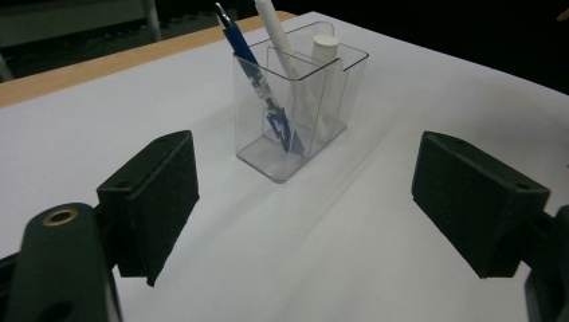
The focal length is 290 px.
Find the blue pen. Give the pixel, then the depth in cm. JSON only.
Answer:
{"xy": [259, 74], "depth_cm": 21.2}

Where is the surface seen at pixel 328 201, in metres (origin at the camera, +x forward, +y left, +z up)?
(0.255, -0.038, -0.036)

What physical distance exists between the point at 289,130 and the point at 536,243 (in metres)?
0.177

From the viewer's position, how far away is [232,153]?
0.291 meters

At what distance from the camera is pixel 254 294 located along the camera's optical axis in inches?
7.52

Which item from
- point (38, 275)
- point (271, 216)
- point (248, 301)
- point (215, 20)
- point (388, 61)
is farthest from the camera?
point (215, 20)

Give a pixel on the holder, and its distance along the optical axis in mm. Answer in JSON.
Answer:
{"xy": [269, 152], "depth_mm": 255}

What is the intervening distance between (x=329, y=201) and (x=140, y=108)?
23.9 cm

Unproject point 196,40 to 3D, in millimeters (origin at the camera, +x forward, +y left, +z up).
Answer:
(527, 159, 218)

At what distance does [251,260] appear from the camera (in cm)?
20.9

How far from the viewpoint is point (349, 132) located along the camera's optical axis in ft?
1.098

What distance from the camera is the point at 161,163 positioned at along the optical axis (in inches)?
3.15

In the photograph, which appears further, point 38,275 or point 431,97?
point 431,97

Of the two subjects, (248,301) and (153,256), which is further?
(248,301)

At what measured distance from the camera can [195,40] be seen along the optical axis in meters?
0.527

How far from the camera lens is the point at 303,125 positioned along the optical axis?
240mm

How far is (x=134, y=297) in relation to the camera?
183mm

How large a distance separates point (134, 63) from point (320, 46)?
304 mm

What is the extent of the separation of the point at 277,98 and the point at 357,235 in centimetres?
12.4
